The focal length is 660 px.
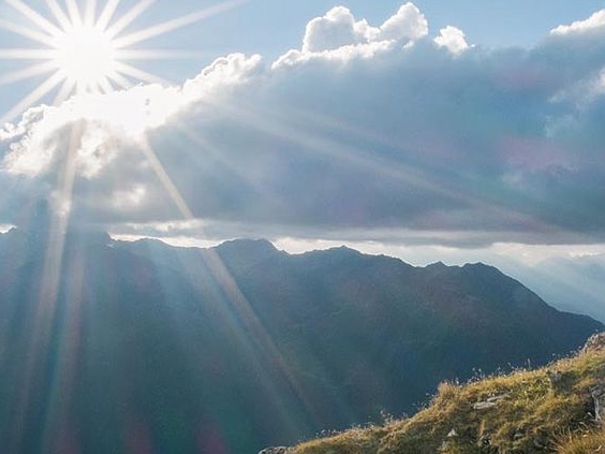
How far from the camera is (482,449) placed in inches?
539

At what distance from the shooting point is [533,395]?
46.9 feet

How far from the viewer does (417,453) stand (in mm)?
15270

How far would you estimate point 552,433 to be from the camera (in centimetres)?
1206

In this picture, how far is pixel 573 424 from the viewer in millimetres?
11964

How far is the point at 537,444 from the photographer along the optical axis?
39.8ft

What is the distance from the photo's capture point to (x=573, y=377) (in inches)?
547

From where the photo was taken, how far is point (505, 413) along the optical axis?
46.4 ft
